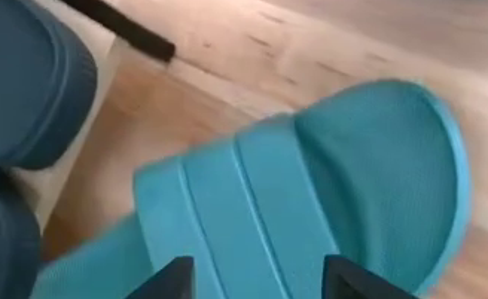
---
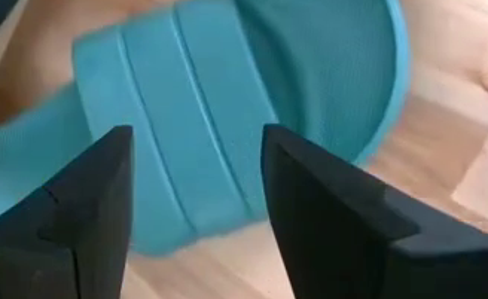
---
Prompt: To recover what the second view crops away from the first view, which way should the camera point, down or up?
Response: Up.

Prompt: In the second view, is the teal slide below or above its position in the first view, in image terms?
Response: Above.

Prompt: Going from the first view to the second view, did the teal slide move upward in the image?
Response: Yes.

